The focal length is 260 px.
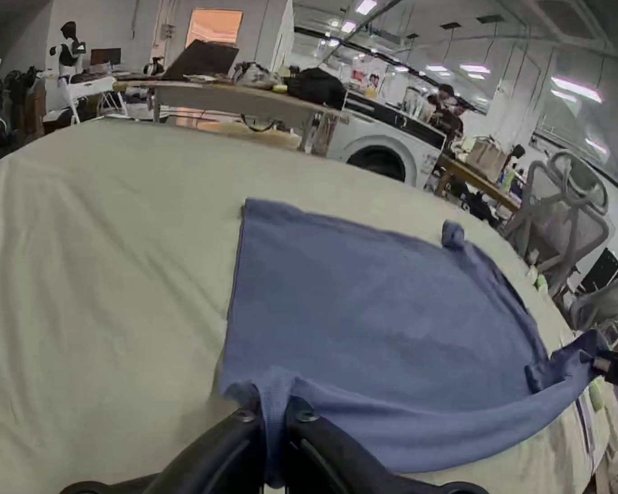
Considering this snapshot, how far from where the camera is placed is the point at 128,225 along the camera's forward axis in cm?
28.3

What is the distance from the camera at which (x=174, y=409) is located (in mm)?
145

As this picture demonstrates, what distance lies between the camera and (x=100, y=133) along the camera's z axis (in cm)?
56.6

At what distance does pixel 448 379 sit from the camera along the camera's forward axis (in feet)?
0.847

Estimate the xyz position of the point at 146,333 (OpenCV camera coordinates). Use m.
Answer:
(-0.141, 0.073, 0.183)

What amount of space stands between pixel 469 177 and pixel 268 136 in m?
1.187

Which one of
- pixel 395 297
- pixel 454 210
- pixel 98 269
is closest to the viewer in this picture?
pixel 98 269

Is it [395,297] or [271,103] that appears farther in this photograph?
[271,103]

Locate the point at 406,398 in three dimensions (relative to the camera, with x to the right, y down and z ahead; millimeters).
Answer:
(105, 149, 220)

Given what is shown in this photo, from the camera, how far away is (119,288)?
0.207 m

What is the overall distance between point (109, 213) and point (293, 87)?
3.515ft

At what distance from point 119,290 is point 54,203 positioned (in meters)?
0.247

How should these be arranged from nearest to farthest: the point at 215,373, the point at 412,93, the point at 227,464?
the point at 227,464 < the point at 215,373 < the point at 412,93

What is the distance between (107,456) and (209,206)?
13.94 inches

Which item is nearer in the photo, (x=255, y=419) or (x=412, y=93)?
(x=255, y=419)

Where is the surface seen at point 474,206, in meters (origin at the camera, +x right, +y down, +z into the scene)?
(2.792, -0.767, 3.793)

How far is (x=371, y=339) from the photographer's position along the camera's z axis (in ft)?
0.890

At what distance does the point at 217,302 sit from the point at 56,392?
176mm

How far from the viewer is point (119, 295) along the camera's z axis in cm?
20.1

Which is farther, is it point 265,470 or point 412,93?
point 412,93

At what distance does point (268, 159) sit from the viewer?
2.247 feet

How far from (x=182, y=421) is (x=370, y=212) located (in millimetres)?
537

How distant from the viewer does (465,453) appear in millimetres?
167
